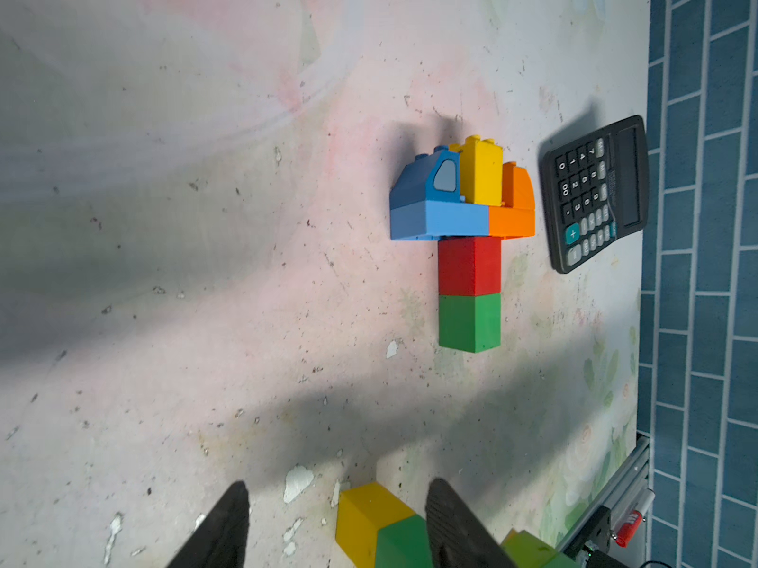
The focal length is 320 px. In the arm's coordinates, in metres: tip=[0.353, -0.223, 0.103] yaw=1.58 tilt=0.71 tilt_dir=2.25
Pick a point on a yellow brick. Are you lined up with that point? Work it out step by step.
Yellow brick: at (479, 152)
Spot straight below the gripper: (244, 398)
Error right in the picture: about 0.147 m
Error up in the picture: about 0.139 m
Picture right, in the arm's axes = (cos(yaw), sin(yaw)) = (cos(1.58), sin(1.58)) = (-0.009, 1.000)
Picture up, in the arm's axes = (-sin(yaw), cos(yaw)) = (-1.000, -0.009)
Move = error right * picture right + error up * picture up = 0.147 * (-0.009, 1.000) + 0.139 * (-1.000, -0.009) = (-0.140, 0.146) m
Target = tip + move = (0.353, -0.223) + (-0.140, 0.146) = (0.213, -0.077) m
Distance to move = sqrt((-0.140)^2 + 0.146^2) = 0.202 m
Lined up (within 0.02 m)? 0.202 >= 0.02, so no
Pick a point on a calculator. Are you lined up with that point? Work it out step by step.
Calculator: at (593, 172)
Spot straight below the gripper: (244, 398)
Error right in the picture: about 0.355 m
Error up in the picture: about 0.166 m
Picture right, in the arm's axes = (cos(yaw), sin(yaw)) = (cos(1.58), sin(1.58)) = (-0.009, 1.000)
Picture up, in the arm's axes = (-sin(yaw), cos(yaw)) = (-1.000, -0.009)
Move = error right * picture right + error up * picture up = 0.355 * (-0.009, 1.000) + 0.166 * (-1.000, -0.009) = (-0.169, 0.354) m
Target = tip + move = (0.353, -0.223) + (-0.169, 0.354) = (0.184, 0.131) m
Distance to move = sqrt((-0.169)^2 + 0.354^2) = 0.392 m
Lined up (within 0.02 m)? 0.392 >= 0.02, so no
